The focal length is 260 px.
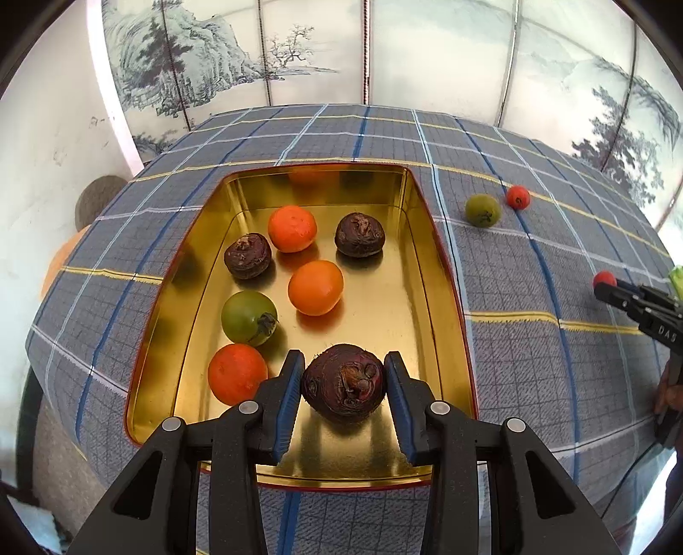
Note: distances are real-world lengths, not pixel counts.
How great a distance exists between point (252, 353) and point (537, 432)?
0.19 metres

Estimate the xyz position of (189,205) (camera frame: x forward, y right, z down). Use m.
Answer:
(0.277, -0.192, -0.105)

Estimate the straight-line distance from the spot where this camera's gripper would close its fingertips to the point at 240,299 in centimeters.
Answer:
7.2

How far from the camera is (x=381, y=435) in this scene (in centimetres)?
13.6

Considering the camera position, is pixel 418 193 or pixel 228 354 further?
pixel 418 193

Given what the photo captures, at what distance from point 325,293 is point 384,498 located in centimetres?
13.1

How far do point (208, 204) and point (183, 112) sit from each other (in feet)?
4.43

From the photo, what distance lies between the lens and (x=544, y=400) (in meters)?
0.13

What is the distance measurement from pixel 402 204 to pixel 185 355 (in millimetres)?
229

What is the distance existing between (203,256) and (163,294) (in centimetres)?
6.1

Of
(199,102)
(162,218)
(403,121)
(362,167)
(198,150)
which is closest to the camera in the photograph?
(362,167)

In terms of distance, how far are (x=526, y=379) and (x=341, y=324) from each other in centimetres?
14.2

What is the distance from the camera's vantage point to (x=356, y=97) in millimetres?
765

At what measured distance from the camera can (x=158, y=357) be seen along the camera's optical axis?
130 mm

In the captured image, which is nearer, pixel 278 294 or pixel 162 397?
pixel 162 397

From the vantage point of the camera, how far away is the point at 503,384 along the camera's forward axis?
0.15 metres

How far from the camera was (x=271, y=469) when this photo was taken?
12.3 cm

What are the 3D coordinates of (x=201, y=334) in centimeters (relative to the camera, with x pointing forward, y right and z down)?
(17.3, -10.5, 3.3)

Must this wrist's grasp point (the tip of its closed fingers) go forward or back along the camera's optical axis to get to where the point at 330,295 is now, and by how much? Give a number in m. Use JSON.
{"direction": "forward", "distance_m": 0.037}

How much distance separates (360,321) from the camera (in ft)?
0.59

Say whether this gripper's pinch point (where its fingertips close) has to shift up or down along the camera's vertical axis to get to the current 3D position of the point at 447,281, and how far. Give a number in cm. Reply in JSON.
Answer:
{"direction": "up", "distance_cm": 3.9}

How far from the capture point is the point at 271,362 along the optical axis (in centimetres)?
16.2

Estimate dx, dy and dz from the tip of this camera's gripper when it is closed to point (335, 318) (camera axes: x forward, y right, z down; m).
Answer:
(0.052, -0.005, -0.014)

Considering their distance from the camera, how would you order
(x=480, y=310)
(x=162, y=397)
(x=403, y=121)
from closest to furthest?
(x=162, y=397)
(x=480, y=310)
(x=403, y=121)

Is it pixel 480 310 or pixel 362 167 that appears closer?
pixel 480 310

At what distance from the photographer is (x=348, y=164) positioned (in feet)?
0.71

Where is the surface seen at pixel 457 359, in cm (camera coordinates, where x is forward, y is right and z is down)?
(12.4, 6.0, 3.7)
